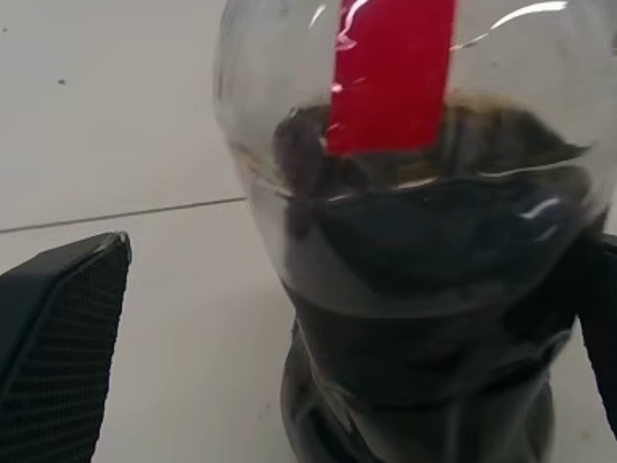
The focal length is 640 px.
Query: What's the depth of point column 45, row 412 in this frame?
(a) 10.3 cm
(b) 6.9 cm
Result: b
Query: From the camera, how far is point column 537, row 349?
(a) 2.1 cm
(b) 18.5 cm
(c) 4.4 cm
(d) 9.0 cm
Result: d
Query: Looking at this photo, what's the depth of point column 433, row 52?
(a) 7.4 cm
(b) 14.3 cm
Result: a
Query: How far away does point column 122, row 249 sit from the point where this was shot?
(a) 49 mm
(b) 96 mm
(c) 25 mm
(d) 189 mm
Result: b
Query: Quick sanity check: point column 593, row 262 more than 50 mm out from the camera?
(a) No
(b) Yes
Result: b
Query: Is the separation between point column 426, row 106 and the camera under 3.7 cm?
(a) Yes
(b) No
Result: b
